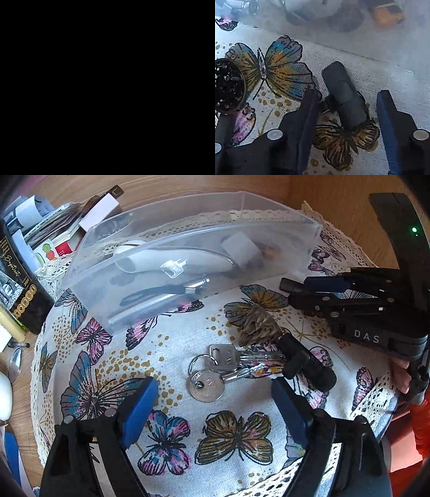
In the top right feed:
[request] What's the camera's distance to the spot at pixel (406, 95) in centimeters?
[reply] 12.6cm
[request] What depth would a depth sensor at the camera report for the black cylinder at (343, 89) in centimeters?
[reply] 12.6cm
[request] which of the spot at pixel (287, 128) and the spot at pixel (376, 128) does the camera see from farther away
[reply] The spot at pixel (376, 128)
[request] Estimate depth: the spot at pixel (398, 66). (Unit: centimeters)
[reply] 13.4cm
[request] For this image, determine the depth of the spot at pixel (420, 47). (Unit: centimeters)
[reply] 10.7cm
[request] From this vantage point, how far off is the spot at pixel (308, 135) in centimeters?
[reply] 9.2cm
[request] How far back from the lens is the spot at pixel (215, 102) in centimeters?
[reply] 12.2cm
